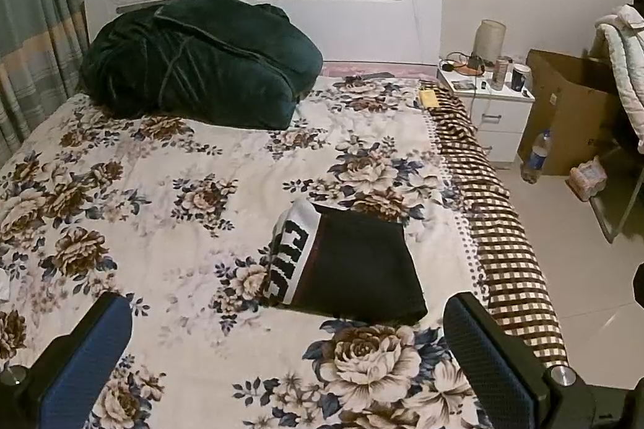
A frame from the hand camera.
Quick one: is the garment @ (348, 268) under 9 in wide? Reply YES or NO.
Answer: NO
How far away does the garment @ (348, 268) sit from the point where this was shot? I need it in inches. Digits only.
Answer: 29.1
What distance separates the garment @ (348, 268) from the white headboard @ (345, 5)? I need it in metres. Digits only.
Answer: 1.299
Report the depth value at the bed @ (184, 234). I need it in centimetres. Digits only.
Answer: 91.0
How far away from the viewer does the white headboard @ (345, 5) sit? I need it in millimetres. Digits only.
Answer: 1585
